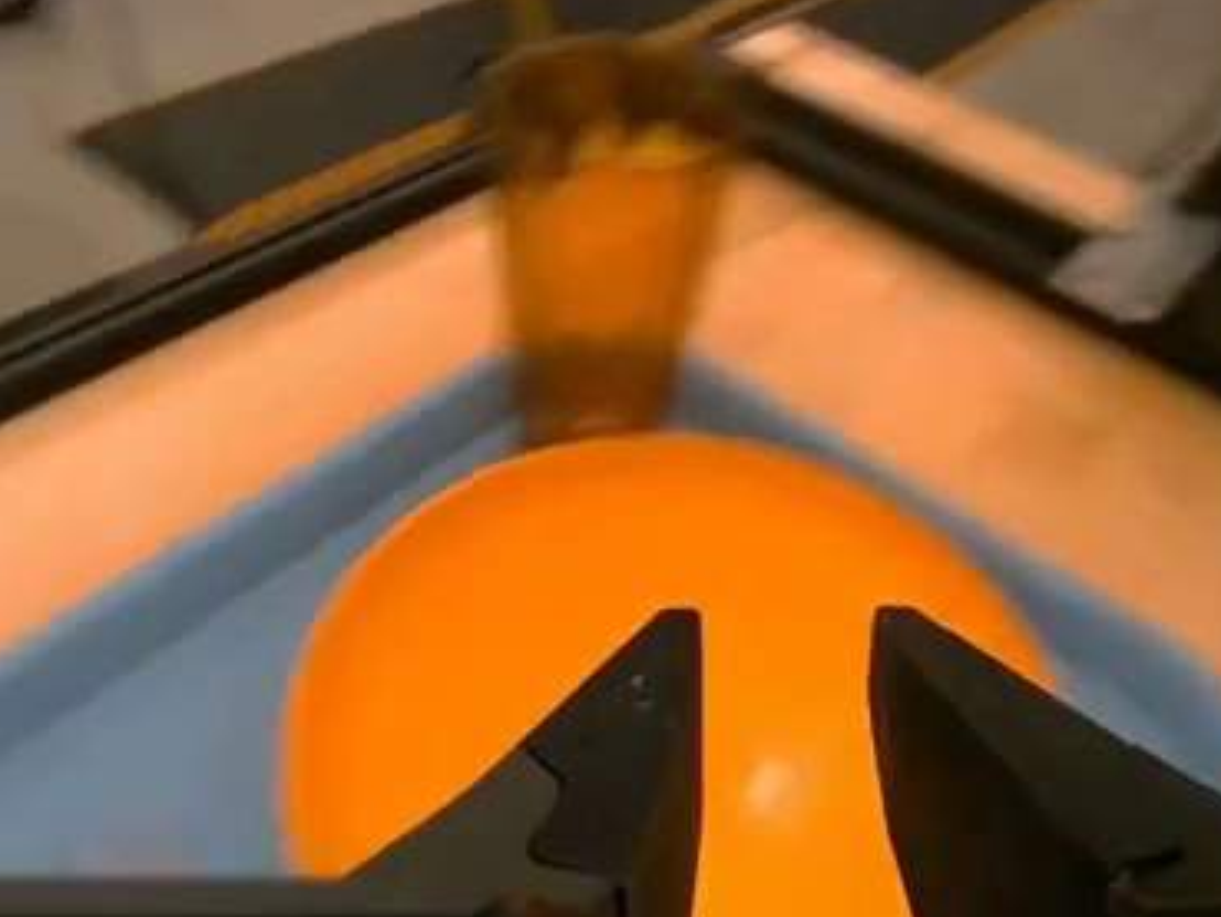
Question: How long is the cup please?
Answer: The length of the cup is about 5.8 inches.

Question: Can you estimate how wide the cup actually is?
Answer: The estimated width of the cup is 2.9 inches.

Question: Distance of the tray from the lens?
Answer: The estimated depth of the tray from the camera is 13.8 inches.

